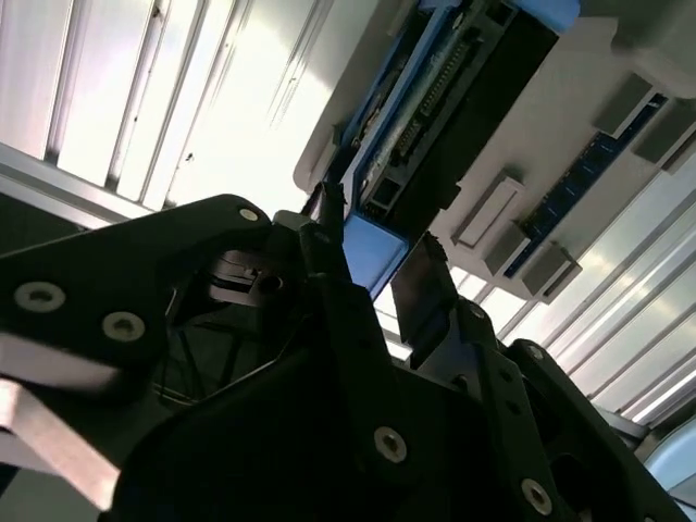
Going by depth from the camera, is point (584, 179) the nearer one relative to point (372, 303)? nope
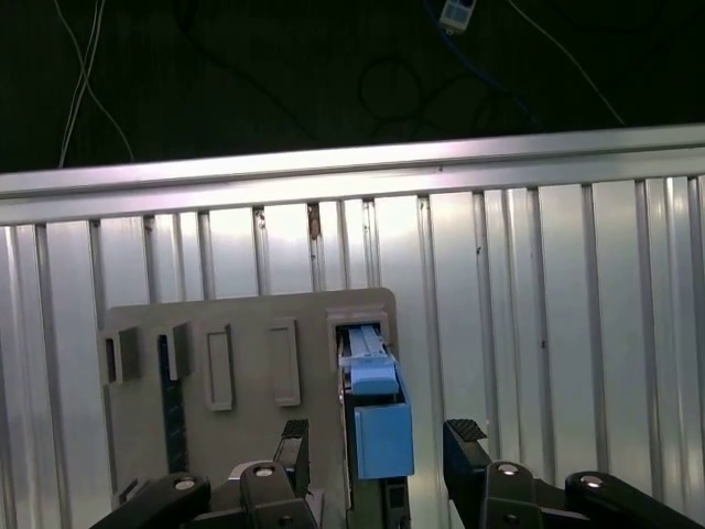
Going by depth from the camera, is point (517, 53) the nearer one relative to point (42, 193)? nope
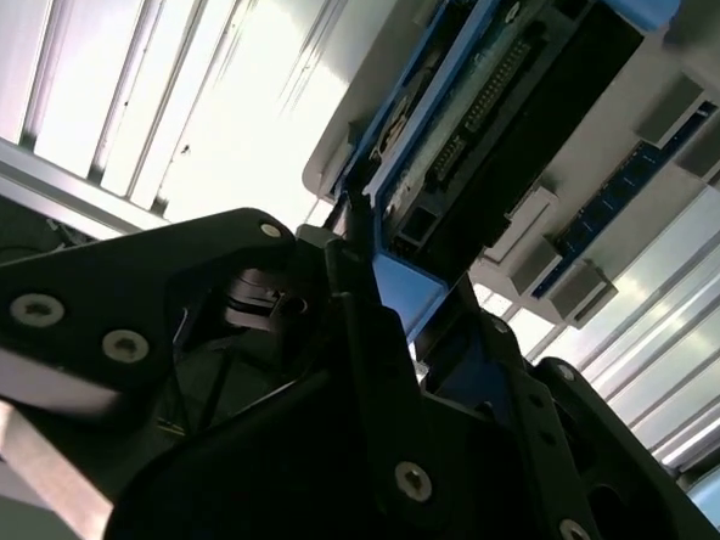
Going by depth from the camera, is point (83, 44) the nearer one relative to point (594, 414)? nope
